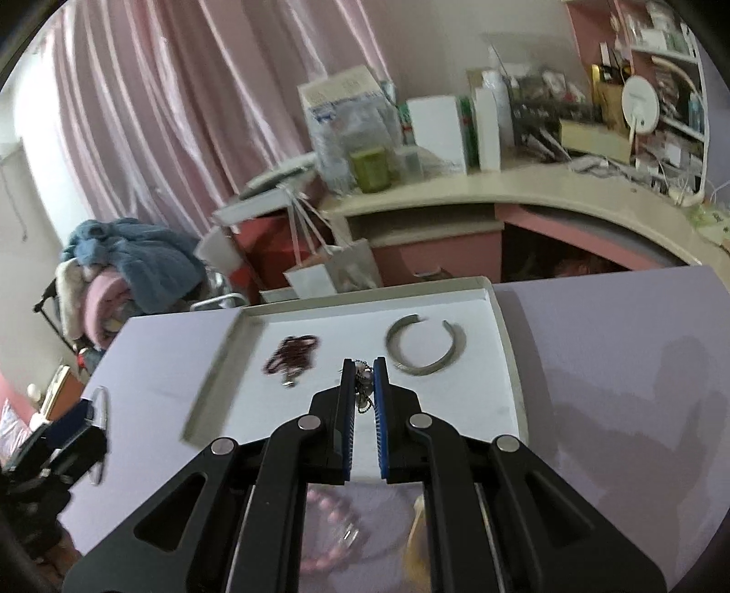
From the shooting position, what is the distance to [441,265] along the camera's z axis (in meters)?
0.66

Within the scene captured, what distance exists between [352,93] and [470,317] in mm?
622

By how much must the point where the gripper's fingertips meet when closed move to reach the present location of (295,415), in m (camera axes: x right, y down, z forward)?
(-0.063, 0.070, 0.102)

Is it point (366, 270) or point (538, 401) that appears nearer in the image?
point (538, 401)

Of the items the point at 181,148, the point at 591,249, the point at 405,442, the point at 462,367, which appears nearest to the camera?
the point at 405,442

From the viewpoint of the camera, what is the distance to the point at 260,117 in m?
0.72

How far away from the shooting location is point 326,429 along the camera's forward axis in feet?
0.25

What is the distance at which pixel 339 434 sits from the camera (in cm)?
7.4

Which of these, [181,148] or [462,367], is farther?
[181,148]

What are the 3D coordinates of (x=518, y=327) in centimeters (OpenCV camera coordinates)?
(14.5, 2.9, 23.6)

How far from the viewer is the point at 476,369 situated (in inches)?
8.64

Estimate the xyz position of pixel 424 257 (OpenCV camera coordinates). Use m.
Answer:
(0.140, -0.091, 0.651)

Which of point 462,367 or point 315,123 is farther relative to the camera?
point 315,123

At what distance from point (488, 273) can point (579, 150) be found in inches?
17.21

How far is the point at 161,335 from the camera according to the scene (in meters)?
0.40

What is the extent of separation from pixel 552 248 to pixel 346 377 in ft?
2.93

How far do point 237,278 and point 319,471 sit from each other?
2.458ft

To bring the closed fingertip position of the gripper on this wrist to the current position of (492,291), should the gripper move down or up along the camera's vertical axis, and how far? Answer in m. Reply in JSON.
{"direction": "up", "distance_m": 0.041}

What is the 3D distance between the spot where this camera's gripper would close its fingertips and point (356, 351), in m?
0.14

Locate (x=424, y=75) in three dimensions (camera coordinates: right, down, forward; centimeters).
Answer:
(18.5, -68.9, 66.1)

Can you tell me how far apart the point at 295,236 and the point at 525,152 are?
0.63 meters

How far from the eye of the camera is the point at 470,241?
0.60 m

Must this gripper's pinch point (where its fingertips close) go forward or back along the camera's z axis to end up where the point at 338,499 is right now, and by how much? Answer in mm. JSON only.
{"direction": "forward", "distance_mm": 37}

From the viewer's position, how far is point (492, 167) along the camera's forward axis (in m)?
0.55

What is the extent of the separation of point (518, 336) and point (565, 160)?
0.60 m

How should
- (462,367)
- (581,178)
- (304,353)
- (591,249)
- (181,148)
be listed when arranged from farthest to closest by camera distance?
1. (181,148)
2. (581,178)
3. (591,249)
4. (304,353)
5. (462,367)

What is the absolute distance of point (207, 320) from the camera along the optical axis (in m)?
0.39
